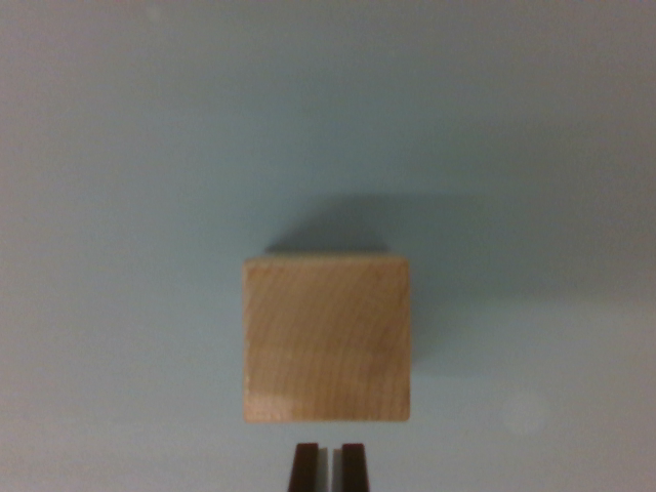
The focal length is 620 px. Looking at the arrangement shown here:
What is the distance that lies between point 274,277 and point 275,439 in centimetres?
7.2

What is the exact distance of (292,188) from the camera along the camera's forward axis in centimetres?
20.4

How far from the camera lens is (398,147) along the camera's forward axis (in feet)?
0.670

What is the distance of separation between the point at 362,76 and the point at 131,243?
0.303ft

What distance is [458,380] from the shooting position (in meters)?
0.208

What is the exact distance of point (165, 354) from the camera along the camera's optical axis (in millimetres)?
205

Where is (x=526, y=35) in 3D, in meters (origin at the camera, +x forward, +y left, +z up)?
(0.203, -0.062, 0.070)

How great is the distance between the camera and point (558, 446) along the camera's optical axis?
0.687 feet

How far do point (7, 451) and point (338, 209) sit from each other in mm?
134

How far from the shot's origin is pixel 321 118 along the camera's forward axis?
20.3cm

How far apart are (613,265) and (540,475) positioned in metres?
0.073

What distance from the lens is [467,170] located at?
0.205m

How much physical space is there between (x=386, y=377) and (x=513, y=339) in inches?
2.52

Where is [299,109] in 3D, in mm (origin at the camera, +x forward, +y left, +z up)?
(203, 11, 47)

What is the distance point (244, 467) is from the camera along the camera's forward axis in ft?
0.680

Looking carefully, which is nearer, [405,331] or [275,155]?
[405,331]

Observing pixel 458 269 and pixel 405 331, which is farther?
pixel 458 269

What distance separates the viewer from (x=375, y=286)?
16.2cm

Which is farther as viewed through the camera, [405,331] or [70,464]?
[70,464]

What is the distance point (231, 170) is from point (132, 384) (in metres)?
0.077

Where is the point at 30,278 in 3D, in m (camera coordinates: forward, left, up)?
(0.204, 0.097, -0.008)
